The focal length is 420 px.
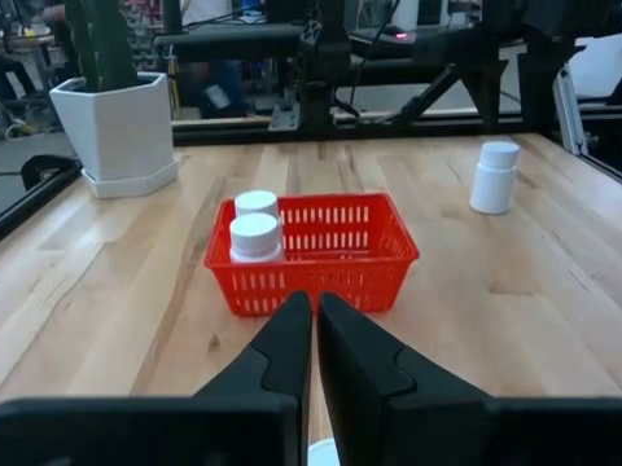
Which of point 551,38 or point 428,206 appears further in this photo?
point 428,206

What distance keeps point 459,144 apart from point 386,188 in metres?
0.220

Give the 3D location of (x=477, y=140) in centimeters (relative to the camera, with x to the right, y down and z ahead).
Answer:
(27.0, -15.2, 71.1)

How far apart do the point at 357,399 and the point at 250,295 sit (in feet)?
0.817

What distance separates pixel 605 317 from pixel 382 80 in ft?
2.710

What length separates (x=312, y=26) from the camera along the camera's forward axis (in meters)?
0.630

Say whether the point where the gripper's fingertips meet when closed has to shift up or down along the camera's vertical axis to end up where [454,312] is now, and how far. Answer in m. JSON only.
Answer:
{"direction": "down", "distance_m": 0.043}

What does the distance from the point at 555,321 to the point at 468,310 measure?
6.2cm

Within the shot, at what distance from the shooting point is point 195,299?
35.8 centimetres

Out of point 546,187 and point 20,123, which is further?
point 20,123

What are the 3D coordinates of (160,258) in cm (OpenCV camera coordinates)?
(-15.4, 2.6, 41.6)

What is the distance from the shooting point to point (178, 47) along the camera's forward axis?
1078 millimetres

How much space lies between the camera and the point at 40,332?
0.321m

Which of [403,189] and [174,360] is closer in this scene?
[174,360]

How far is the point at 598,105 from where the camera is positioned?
808 millimetres

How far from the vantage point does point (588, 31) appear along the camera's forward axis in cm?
40.2

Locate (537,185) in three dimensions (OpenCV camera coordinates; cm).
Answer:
(28.4, -6.0, 55.4)

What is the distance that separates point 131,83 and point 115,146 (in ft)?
0.271

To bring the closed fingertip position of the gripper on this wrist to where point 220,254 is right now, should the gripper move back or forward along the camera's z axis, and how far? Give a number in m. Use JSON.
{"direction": "forward", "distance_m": 0.213}

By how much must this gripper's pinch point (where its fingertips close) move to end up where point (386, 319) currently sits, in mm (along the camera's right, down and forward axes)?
(58, 48, 226)

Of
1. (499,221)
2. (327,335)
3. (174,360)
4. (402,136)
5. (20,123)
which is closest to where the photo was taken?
(327,335)

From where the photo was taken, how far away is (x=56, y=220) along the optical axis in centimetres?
48.7

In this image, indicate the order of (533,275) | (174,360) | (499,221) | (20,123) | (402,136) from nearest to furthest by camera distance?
(174,360), (533,275), (499,221), (402,136), (20,123)

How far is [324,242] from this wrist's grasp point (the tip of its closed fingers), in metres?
0.297

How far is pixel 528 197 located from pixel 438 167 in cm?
12.9

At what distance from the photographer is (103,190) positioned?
529 millimetres

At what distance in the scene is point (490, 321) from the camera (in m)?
0.335
